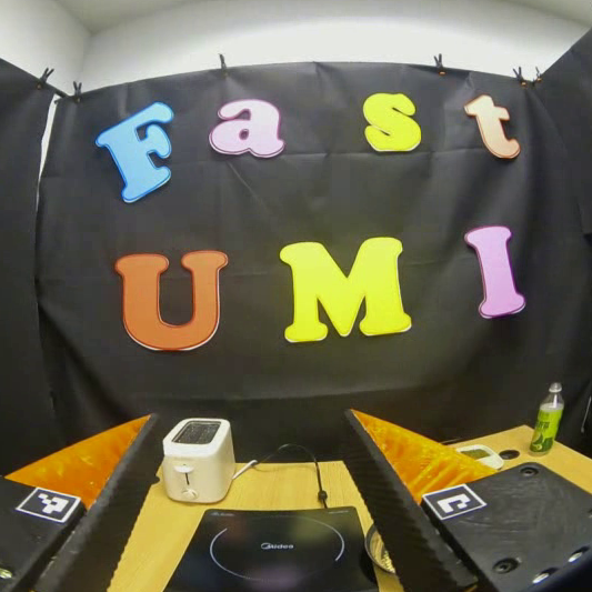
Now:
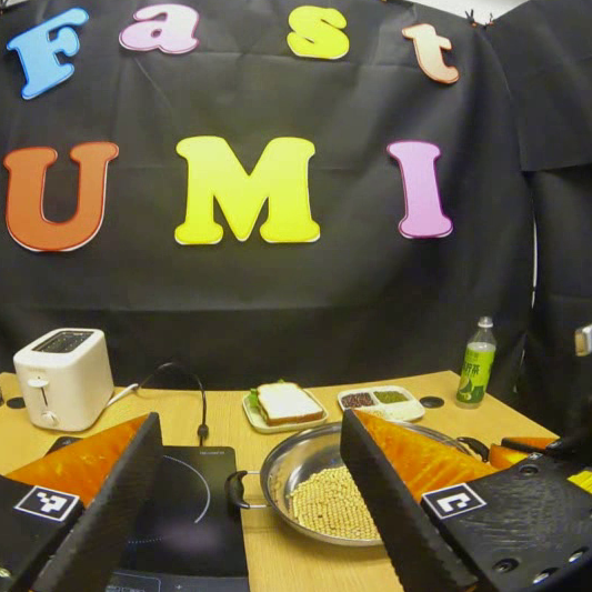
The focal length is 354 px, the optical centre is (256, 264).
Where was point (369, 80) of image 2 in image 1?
[442, 168]
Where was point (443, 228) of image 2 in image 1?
[517, 304]
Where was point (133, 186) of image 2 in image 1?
[243, 291]
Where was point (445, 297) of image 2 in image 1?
[521, 364]
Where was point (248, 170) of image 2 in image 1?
[345, 272]
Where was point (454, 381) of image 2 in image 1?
[528, 435]
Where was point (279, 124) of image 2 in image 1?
[368, 224]
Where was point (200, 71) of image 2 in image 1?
[291, 174]
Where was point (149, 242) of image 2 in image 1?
[261, 340]
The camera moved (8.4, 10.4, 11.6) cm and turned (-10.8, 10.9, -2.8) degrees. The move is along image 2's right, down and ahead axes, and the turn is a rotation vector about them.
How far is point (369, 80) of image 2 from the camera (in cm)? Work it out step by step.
Match in image 1: (442, 168)
Lens distortion: too large to triangulate
Depth ≈ 84.3 cm
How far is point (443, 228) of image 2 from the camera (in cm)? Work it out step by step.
Match in image 1: (517, 304)
Lens distortion: too large to triangulate
Depth ≈ 83.7 cm
